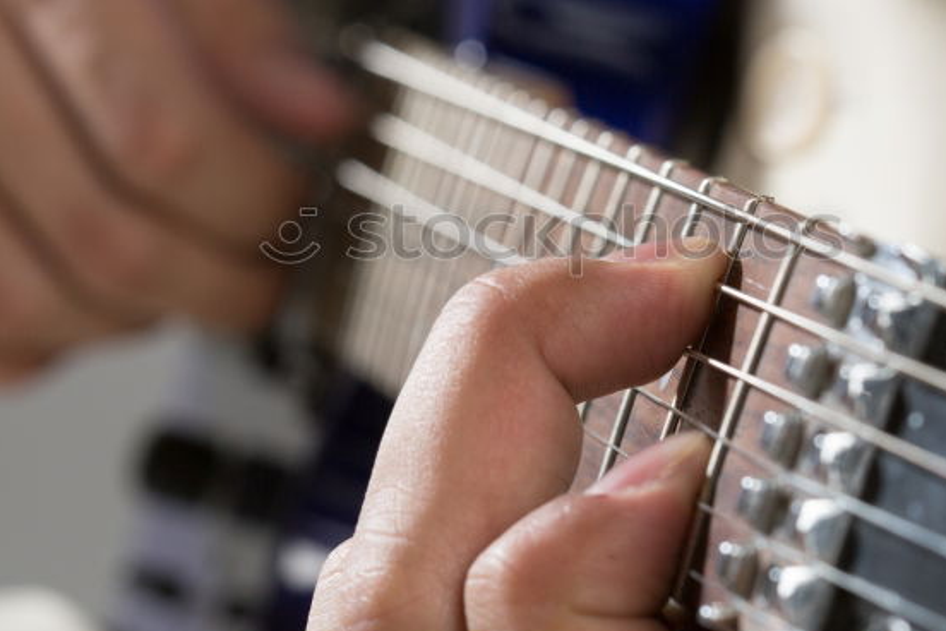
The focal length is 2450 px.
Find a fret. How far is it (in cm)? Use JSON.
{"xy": [631, 393], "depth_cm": 31.6}
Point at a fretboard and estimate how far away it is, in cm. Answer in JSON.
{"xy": [724, 388], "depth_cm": 31.1}
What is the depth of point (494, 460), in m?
0.316
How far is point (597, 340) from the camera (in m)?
0.310
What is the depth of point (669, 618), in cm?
32.0
